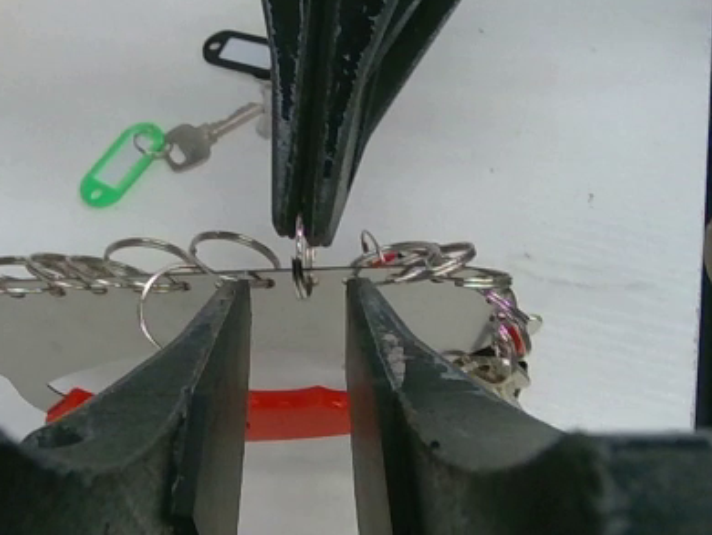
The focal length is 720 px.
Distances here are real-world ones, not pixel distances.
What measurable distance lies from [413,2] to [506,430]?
10.1 cm

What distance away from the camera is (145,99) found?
0.336m

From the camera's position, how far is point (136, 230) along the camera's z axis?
0.987ft

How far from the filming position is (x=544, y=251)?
0.288 m

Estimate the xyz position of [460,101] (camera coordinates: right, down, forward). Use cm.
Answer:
(4.8, -7.6, 32.6)

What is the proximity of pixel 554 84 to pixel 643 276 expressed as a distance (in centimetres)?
10.1

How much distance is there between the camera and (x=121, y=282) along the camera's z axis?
0.547ft

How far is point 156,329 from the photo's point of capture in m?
0.176

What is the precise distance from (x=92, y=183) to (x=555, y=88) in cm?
21.6

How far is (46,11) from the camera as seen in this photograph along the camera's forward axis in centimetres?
37.0

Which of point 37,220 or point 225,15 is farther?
point 225,15

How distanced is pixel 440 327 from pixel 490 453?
0.359ft

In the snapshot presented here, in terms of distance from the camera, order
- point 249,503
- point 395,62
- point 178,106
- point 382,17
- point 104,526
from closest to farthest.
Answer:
1. point 104,526
2. point 382,17
3. point 395,62
4. point 249,503
5. point 178,106

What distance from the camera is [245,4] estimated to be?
0.364 m

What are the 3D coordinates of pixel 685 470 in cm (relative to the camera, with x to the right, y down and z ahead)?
(1.5, 0.9, 3.4)

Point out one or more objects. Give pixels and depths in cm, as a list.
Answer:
- black-tagged key [236, 46]: 34.5 cm

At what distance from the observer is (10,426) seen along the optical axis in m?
0.262

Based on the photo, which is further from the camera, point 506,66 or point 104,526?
point 506,66
